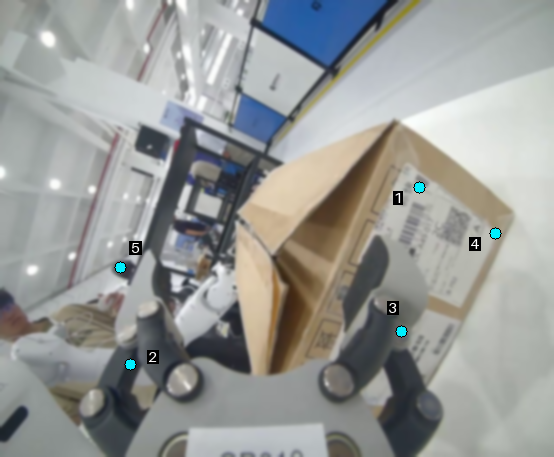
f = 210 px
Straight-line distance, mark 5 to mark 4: 198cm.
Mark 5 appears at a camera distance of 157cm.
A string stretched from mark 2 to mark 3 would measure 10cm.
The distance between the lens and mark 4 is 17cm.
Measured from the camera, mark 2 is 7cm away.
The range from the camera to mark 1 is 14cm.
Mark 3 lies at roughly 8cm from the camera.
